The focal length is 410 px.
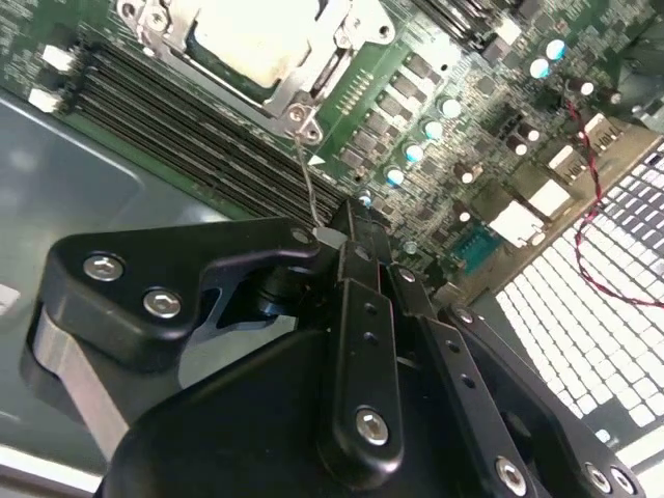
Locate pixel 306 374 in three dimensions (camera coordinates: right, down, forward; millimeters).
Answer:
(-4, 23, 75)

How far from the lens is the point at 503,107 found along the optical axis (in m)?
0.20

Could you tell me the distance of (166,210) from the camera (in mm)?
203

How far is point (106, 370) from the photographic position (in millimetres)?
65

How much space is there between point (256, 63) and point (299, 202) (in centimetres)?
7.1

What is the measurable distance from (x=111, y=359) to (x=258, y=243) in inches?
1.66

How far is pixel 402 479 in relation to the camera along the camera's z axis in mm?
63

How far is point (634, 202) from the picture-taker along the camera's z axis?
167 millimetres

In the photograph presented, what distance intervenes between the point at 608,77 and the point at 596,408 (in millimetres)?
149

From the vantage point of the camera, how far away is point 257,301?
0.11 m

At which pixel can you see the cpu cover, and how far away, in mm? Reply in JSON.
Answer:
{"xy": [330, 64], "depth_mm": 182}

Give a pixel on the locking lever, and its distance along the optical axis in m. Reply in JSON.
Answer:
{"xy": [308, 176], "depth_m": 0.209}

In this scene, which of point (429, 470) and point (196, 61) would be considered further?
point (196, 61)

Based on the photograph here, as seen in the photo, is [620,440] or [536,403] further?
[620,440]

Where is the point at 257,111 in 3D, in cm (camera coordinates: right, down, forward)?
(-3.4, -6.4, 19.3)

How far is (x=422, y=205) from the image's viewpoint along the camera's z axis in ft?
0.73

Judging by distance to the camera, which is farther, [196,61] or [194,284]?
[196,61]

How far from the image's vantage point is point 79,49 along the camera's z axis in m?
0.17

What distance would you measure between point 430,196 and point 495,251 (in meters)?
0.05
